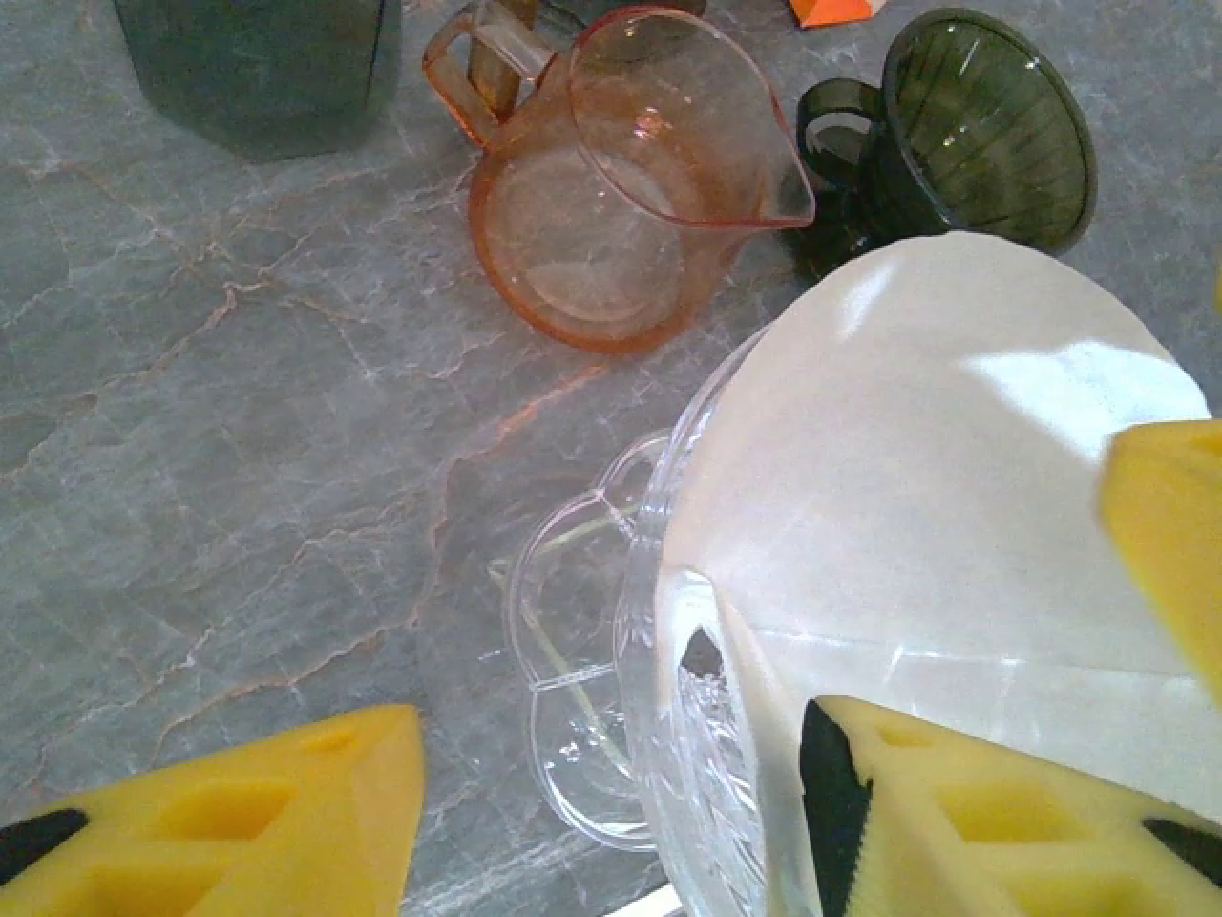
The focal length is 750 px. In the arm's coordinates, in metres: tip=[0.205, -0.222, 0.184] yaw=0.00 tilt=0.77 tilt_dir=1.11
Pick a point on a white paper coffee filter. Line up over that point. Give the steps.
White paper coffee filter: at (936, 478)
Where the gripper would land: (410, 673)
Offset right in the image ~ 0.064 m
Offset up in the image ~ 0.038 m
Image right, in the arm's axes = (cos(yaw), sin(yaw)) = (cos(0.00), sin(0.00)) = (1.000, 0.000)
Image up, in the arm's axes = (-sin(yaw), cos(yaw)) = (0.000, 1.000)
Move = offset right * image right + offset up * image up = 0.064 * (1.000, 0.000) + 0.038 * (0.000, 1.000) = (0.064, 0.038) m
Goal = tip + move = (0.205, -0.222) + (0.064, 0.038) = (0.269, -0.184) m
Length of the move = sqrt(0.064**2 + 0.038**2) = 0.074 m
Lined up already (within 0.02 m)? 0.074 >= 0.02, so no
